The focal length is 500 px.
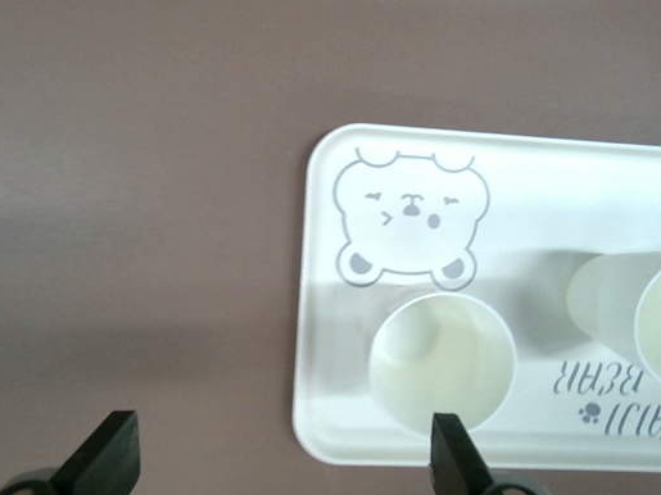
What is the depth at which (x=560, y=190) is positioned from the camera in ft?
1.099

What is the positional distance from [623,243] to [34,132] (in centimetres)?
39.3

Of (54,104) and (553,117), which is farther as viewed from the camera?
(553,117)

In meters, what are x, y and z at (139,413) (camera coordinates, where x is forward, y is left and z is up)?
(0.323, 0.127, -0.110)

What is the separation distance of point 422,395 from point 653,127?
0.783 feet

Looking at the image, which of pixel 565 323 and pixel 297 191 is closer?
pixel 297 191

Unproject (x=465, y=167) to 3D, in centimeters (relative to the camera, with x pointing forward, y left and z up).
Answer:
(32.8, -8.8, 5.2)

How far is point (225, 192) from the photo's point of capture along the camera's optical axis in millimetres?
318

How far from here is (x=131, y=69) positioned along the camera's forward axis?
1.008 ft

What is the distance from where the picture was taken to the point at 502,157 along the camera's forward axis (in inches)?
12.98

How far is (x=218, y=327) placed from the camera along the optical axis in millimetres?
324

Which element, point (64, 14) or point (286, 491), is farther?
point (286, 491)

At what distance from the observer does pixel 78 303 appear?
1.032ft

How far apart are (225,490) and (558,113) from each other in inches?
13.29

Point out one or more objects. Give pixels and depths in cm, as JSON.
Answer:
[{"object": "tray", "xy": [325, 323], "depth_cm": 32.6}]

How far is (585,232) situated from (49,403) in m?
0.374

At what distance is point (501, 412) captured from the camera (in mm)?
342

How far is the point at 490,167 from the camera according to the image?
0.329 meters
